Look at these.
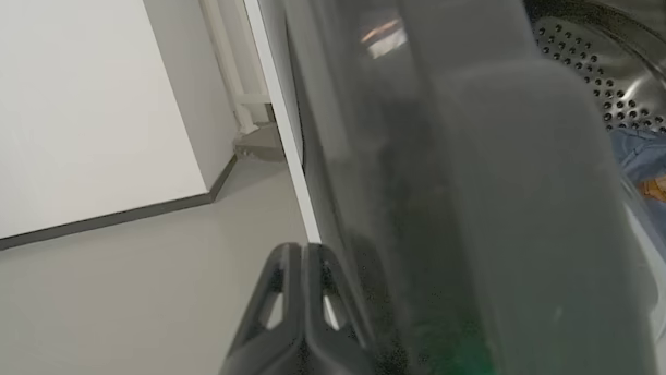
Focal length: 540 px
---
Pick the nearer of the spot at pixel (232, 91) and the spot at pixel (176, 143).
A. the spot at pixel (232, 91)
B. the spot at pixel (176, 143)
B. the spot at pixel (176, 143)
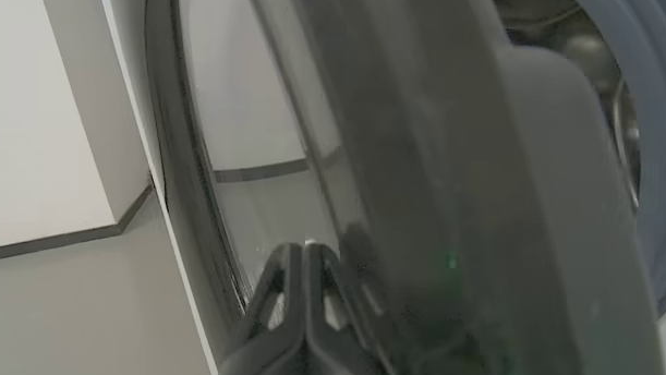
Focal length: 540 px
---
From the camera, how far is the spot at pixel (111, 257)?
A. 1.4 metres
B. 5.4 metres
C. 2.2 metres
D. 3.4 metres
A. 1.4 metres
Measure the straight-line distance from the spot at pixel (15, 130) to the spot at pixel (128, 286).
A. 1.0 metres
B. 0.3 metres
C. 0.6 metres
C. 0.6 metres
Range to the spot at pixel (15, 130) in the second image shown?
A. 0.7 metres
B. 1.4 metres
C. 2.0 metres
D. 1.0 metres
B. 1.4 metres
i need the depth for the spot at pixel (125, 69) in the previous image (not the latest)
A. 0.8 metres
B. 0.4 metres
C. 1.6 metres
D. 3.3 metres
C. 1.6 metres
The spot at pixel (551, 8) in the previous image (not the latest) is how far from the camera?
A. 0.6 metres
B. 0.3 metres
A. 0.6 metres
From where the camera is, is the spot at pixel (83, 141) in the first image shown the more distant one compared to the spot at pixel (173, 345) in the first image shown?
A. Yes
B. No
A. Yes
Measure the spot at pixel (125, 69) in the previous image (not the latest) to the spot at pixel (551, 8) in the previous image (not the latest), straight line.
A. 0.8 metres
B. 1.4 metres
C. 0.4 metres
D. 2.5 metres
B. 1.4 metres
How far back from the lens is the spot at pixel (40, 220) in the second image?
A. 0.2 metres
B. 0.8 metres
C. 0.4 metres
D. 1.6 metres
D. 1.6 metres
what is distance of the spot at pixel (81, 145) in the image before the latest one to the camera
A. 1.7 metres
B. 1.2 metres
A. 1.7 metres
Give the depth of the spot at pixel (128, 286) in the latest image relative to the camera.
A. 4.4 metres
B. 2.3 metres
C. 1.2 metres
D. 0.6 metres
C. 1.2 metres
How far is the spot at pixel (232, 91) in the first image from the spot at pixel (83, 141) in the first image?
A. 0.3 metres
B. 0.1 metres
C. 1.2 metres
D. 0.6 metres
D. 0.6 metres
